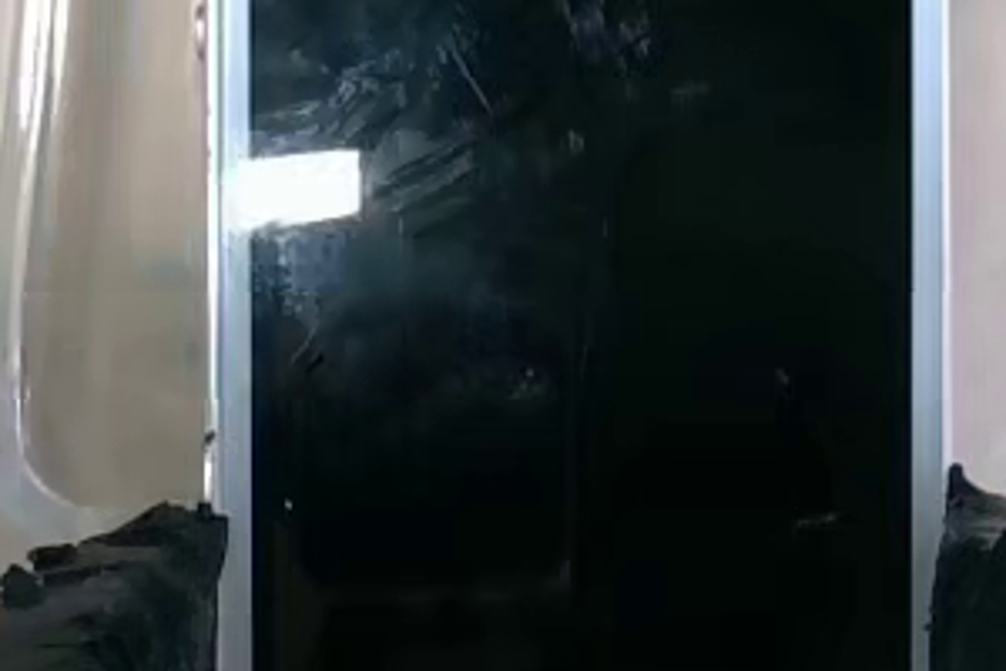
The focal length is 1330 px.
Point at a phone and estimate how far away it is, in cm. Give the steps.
Position in the image: (581, 353)
Edge pixels: (216, 367), (940, 367)
Span in pixels = 940 - 216 = 724 px
Physical span ≈ 5.1 cm
Depth = focal length × physical span / span in pixels = 1330 × 5.1 / 724 = 9.4 cm
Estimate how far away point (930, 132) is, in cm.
9.5
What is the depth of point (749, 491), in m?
0.094
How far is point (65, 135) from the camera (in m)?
0.101
